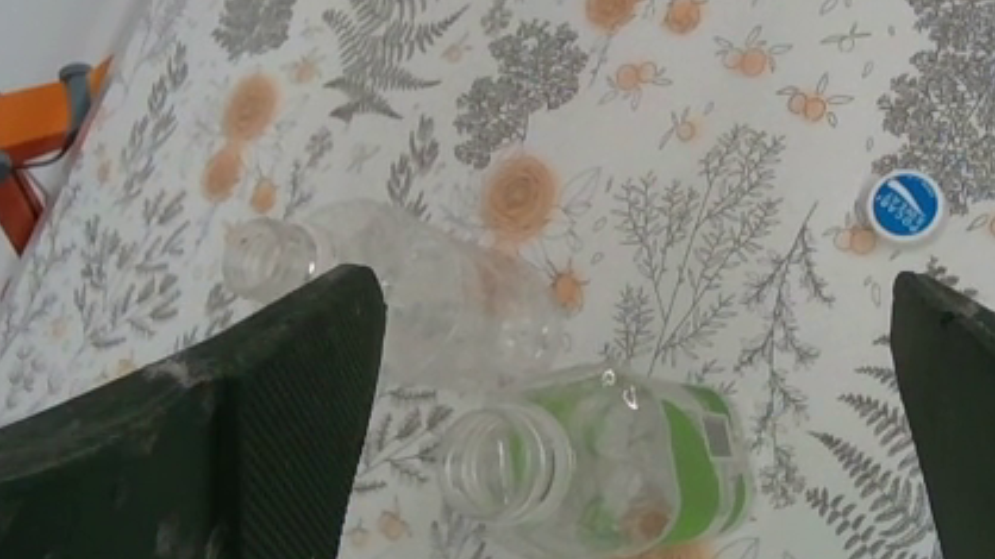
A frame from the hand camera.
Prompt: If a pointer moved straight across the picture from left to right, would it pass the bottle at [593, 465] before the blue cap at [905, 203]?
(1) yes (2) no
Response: (1) yes

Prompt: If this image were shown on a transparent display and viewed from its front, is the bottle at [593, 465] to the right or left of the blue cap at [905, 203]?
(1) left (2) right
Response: (1) left

